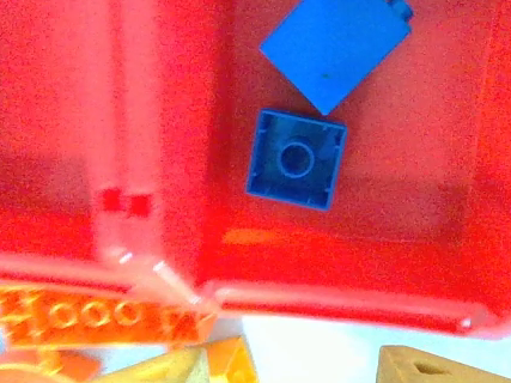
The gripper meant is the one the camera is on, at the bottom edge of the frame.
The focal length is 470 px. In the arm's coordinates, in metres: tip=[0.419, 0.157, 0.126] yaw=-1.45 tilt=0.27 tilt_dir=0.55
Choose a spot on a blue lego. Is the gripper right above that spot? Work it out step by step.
Blue lego: pixel (344, 26)
Spot straight below the gripper: (319, 222)
Error right in the image ≈ 0.009 m
Error up in the image ≈ 0.074 m
Image right, in the arm's axes = (cos(yaw), sin(yaw)) = (cos(-1.45), sin(-1.45)) = (0.121, -0.993)
Image up, in the arm's axes = (-sin(yaw), cos(yaw)) = (0.993, 0.121)
Move = error right × image right + error up × image up = 0.009 × (0.121, -0.993) + 0.074 × (0.993, 0.121) = (0.075, 0.000) m
New position = tip + move = (0.419, 0.157) + (0.075, 0.000) = (0.494, 0.157) m
Distance to move = √(0.075² + 0.000²) = 0.075 m
Lined up (within 0.02 m)? 0.075 ≥ 0.02, so no
